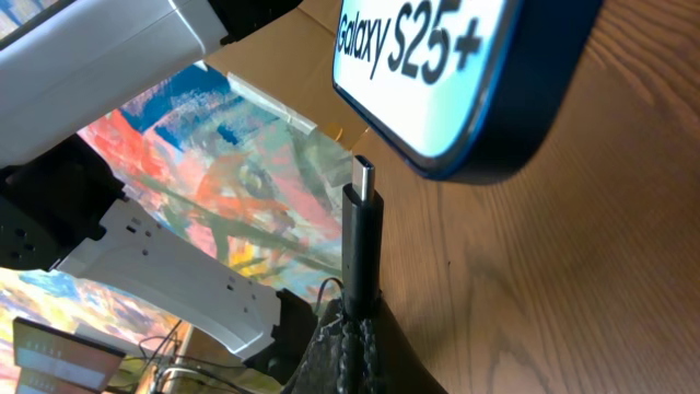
Need depth of pixel <269, 242> from the camera. Give it in cm. 117.9
Quick one: depth of pixel <693, 278> in cm? 23.7
how much deeper in the frame is pixel <219, 279> than pixel <32, 50>
Give it in cm. 15.7
Please compare pixel <538, 280> and pixel <55, 120> and say which is nearer to the camera. pixel <55, 120>
Based on this photo, what's the distance between pixel <55, 120> and pixel <538, 280> in cm? 39.0
Is pixel <637, 88> out past 60 cm from the camera? True or false? false
